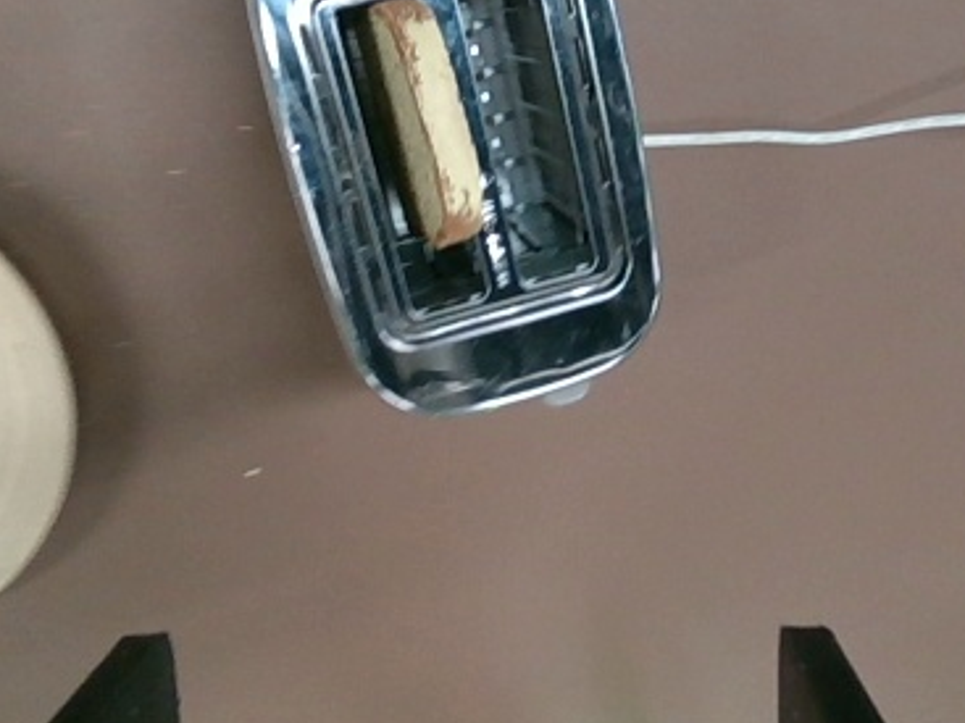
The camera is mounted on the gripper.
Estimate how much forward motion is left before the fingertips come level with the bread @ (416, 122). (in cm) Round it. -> 28 cm ahead.
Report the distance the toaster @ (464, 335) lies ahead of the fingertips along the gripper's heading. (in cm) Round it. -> 31 cm or so.
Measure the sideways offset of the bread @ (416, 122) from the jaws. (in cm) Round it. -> 4 cm to the left or so.
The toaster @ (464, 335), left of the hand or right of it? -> The toaster @ (464, 335)? left.
